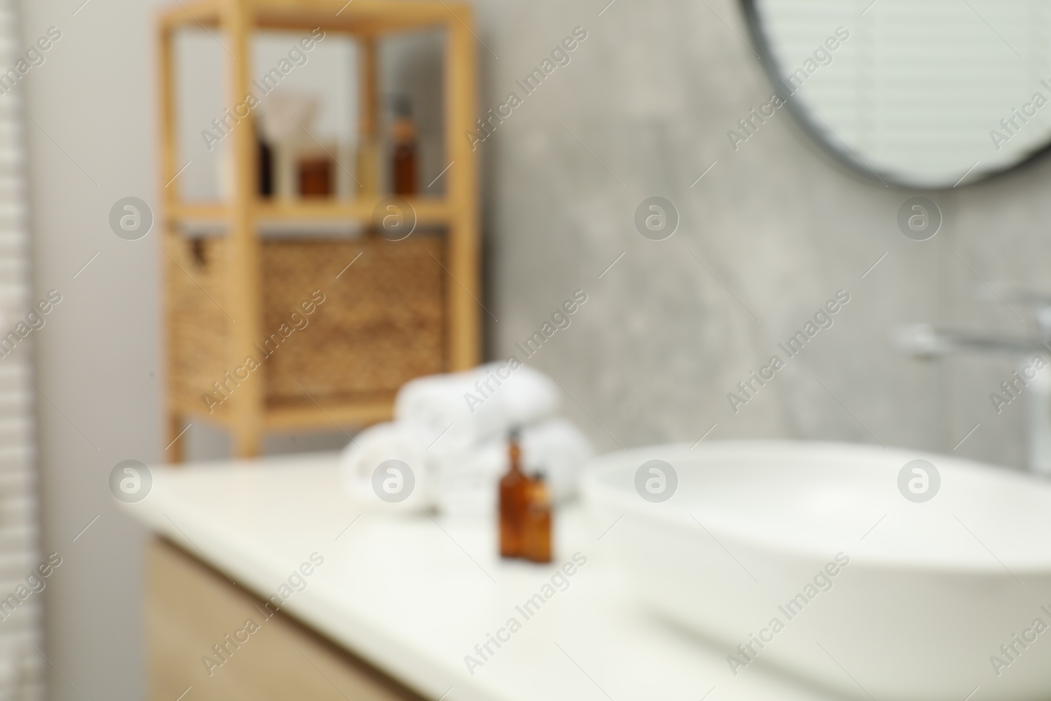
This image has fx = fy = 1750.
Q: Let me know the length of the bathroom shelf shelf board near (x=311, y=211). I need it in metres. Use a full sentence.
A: The longest side of the bathroom shelf shelf board near (x=311, y=211) is approximately 0.34 metres.
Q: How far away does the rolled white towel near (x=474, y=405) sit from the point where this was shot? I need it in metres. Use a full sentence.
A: In camera coordinates, the rolled white towel near (x=474, y=405) has a depth of 1.78 metres.
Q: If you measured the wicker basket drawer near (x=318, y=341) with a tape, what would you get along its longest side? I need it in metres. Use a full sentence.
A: End to end, the wicker basket drawer near (x=318, y=341) spans about 0.33 metres.
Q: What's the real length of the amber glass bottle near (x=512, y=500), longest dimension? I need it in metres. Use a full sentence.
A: Based on the photo, the length of the amber glass bottle near (x=512, y=500) is estimated at 0.12 metres.
